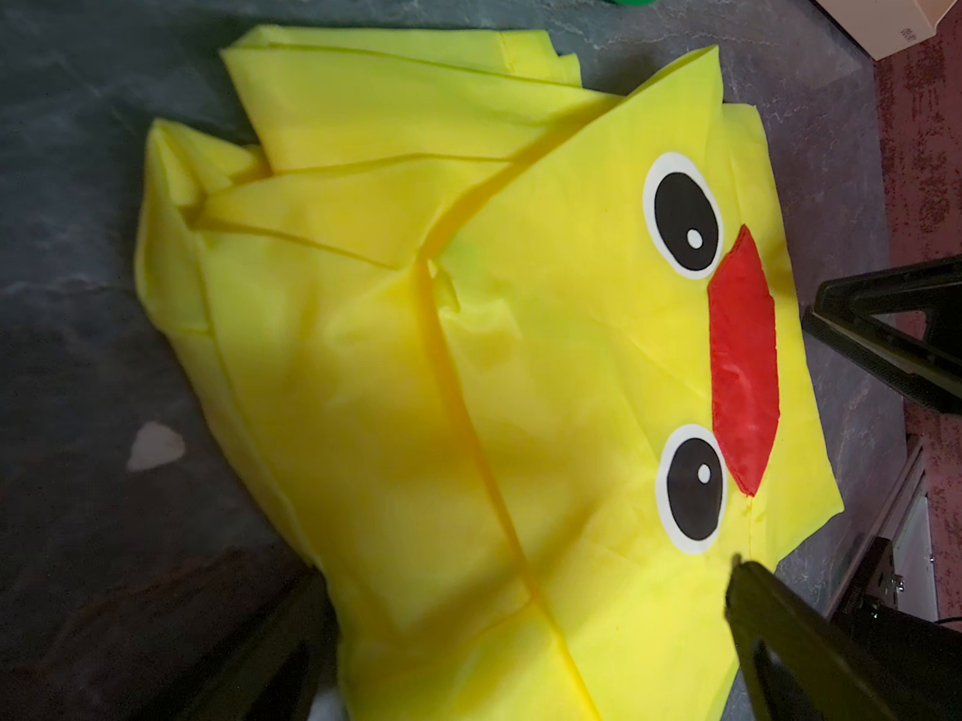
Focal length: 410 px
Give the horizontal offset in the image from the fingertips to the yellow garment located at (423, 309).
(A) left: 2.6 centimetres
(B) right: 2.6 centimetres
Answer: A
From the hand camera, give the yellow garment's vertical offset from the gripper centerline.
(A) down: 5.2 centimetres
(B) up: 5.2 centimetres
Answer: B
The yellow garment is how far from the camera?
(A) 6.0 centimetres
(B) 9.8 centimetres
Answer: B
